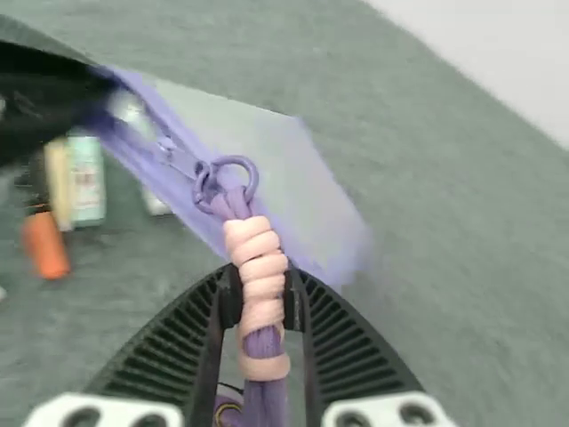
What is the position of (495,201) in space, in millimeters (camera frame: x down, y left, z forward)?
(-14, -220, 438)

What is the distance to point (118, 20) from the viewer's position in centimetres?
33.3

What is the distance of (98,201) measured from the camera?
264mm

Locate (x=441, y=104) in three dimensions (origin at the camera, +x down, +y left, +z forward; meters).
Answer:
(-0.125, -0.169, 0.461)

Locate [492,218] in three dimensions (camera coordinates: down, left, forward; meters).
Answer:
(0.005, -0.210, 0.427)

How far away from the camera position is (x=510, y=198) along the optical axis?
450mm

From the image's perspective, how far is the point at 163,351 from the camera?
3.59 inches

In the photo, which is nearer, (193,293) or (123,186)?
(193,293)

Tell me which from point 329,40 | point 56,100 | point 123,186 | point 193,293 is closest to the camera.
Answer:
point 193,293

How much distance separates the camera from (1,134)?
117mm

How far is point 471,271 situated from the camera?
389mm

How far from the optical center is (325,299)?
0.371ft

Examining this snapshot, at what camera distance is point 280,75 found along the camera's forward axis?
381 millimetres

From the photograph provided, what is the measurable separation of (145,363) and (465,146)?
443 millimetres

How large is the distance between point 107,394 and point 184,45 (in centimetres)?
33.2

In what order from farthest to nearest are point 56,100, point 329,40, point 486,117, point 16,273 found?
point 486,117, point 329,40, point 16,273, point 56,100

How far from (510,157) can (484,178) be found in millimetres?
63

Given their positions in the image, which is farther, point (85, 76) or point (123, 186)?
point (123, 186)

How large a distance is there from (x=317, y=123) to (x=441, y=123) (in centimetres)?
16.0

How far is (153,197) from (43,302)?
0.092 m

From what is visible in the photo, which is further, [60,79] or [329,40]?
[329,40]

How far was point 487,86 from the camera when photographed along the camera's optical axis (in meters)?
0.499

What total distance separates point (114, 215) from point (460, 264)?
0.308 meters
